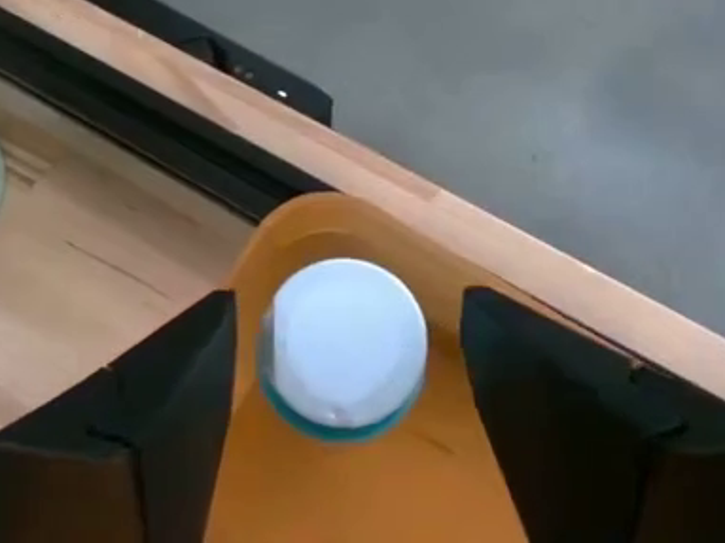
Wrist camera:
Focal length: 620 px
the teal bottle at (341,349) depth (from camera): 95 millimeters
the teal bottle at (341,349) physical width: 26 millimeters
